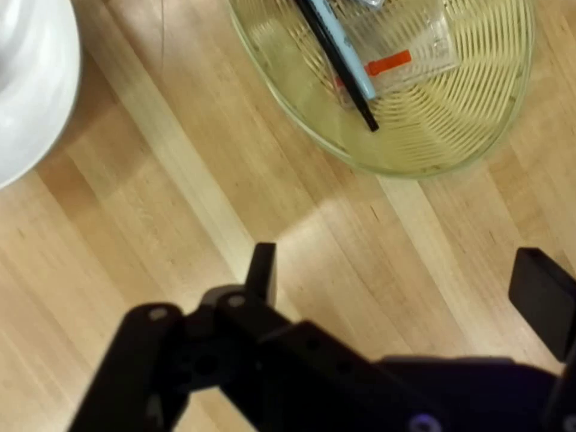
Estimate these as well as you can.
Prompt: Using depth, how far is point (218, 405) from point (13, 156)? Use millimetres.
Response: 232 millimetres

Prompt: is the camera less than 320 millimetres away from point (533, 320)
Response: Yes

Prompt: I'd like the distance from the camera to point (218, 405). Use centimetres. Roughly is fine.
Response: 36 centimetres

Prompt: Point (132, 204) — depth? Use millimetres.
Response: 332 millimetres

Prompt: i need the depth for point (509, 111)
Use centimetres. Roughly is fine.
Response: 27 centimetres

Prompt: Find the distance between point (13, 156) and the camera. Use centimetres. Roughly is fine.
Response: 28 centimetres

